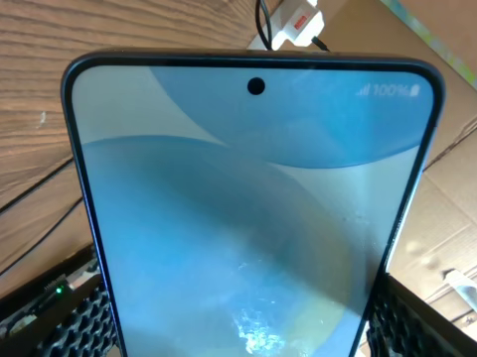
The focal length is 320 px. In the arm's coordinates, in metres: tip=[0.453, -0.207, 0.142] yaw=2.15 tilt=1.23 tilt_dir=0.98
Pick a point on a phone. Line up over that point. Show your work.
Phone: pixel (250, 218)
Going straight down, the gripper lands at: (228, 293)
Offset right in the picture ≈ 0.020 m
Offset up in the picture ≈ 0.022 m
Picture right, in the arm's axes = (cos(yaw), sin(yaw)) = (cos(2.15), sin(2.15)) = (-0.547, 0.837)
Picture up, in the arm's axes = (-sin(yaw), cos(yaw)) = (-0.837, -0.547)
Move = offset right * picture right + offset up * picture up = 0.020 * (-0.547, 0.837) + 0.022 * (-0.837, -0.547) = (-0.029, 0.005) m
Target = tip + move = (0.453, -0.207) + (-0.029, 0.005) = (0.424, -0.202) m
Distance to move = sqrt((-0.029)^2 + 0.005^2) = 0.029 m
Lined up already (within 0.02 m)? 0.029 >= 0.02, so no
